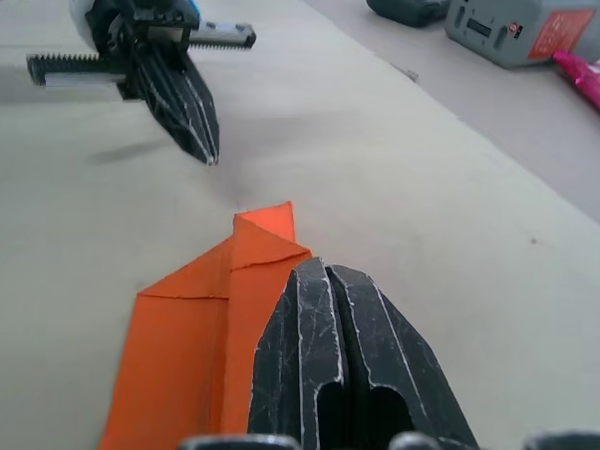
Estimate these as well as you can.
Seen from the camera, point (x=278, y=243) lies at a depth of 174mm.
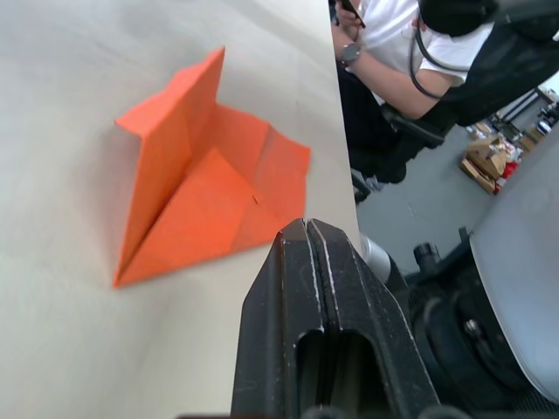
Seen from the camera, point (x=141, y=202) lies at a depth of 130mm.
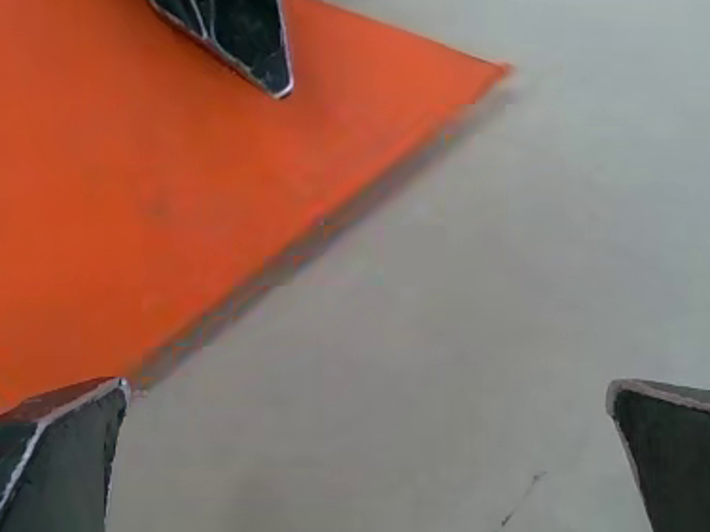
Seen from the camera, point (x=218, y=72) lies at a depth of 167mm.
